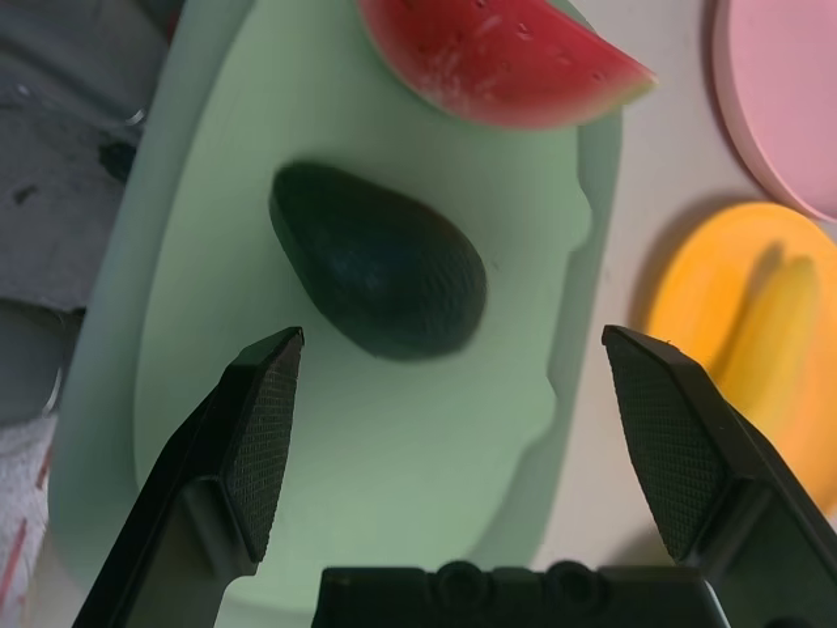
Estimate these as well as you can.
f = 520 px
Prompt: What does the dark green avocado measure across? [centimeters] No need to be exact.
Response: The dark green avocado: about 6 cm.

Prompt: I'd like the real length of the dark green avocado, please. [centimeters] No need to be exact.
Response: Probably 9 cm.

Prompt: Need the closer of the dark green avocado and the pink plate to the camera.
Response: Looks like the dark green avocado.

